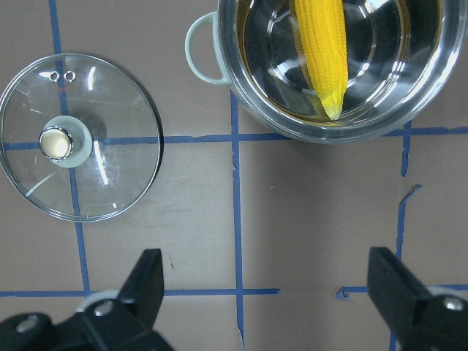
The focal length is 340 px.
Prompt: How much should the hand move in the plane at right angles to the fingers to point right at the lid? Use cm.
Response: left by 23.1 centimeters, then up by 2.7 centimeters

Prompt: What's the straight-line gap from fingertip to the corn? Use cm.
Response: 28.3 centimeters

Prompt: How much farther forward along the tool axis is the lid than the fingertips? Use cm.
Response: 30.4 centimeters

